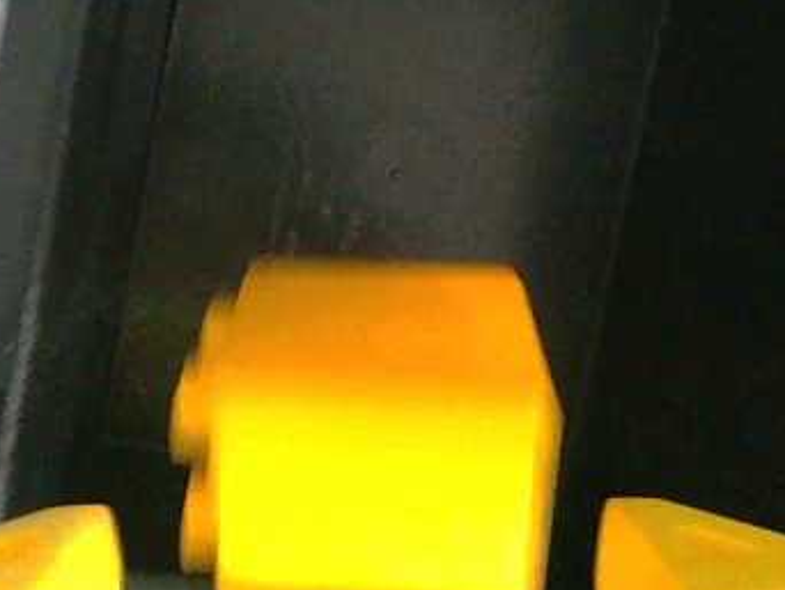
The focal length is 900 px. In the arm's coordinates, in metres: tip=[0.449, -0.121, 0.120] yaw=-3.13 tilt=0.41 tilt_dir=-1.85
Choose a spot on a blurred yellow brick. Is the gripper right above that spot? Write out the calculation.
Blurred yellow brick: pixel (377, 444)
Where the gripper would land: (336, 490)
Error right in the image ≈ 0.005 m
Error up in the image ≈ 0.005 m
Image right, in the arm's axes = (cos(yaw), sin(yaw)) = (cos(-3.13), sin(-3.13)) = (-1.000, -0.012)
Image up, in the arm's axes = (-sin(yaw), cos(yaw)) = (0.012, -1.000)
Move = error right × image right + error up × image up = 0.005 × (-1.000, -0.012) + 0.005 × (0.012, -1.000) = (-0.005, -0.005) m
Goal = tip + move = (0.449, -0.121) + (-0.005, -0.005) = (0.444, -0.126) m
Length of the move = √((-0.005)² + (-0.005)²) = 0.007 m
Lined up (within 0.02 m)? 0.007 < 0.02, so yes
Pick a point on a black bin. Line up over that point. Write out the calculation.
Black bin: pixel (423, 53)
Where the gripper would land: (336, 490)
Error right in the image ≈ 0.026 m
Error up in the image ≈ 0.063 m
Image right, in the arm's axes = (cos(yaw), sin(yaw)) = (cos(-3.13), sin(-3.13)) = (-1.000, -0.012)
Image up, in the arm's axes = (-sin(yaw), cos(yaw)) = (0.012, -1.000)
Move = error right × image right + error up × image up = 0.026 × (-1.000, -0.012) + 0.063 × (0.012, -1.000) = (-0.025, -0.063) m
Goal = tip + move = (0.449, -0.121) + (-0.025, -0.063) = (0.424, -0.184) m
Length of the move = √((-0.025)² + (-0.063)²) = 0.068 m
Already lined up (within 0.02 m)? 0.068 ≥ 0.02, so no
